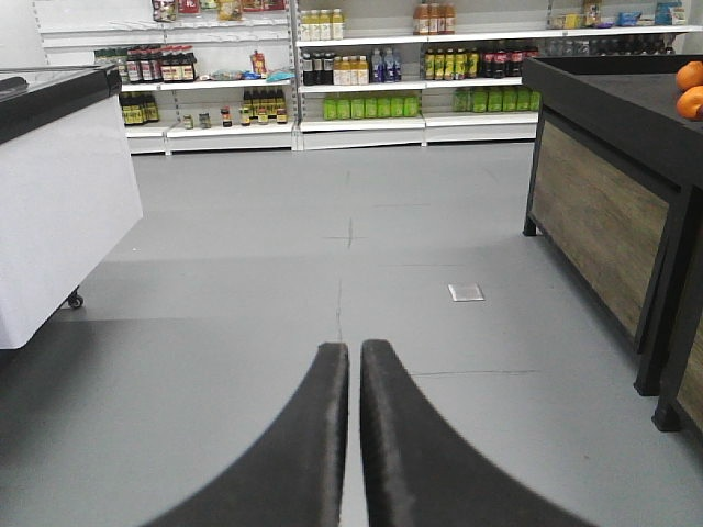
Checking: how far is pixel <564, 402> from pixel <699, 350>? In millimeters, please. 396
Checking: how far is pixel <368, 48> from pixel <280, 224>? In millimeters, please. 1875
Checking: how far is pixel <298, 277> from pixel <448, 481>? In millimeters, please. 2137
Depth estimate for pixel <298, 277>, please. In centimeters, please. 219.2
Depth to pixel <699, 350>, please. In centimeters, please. 117.3
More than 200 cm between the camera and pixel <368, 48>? yes
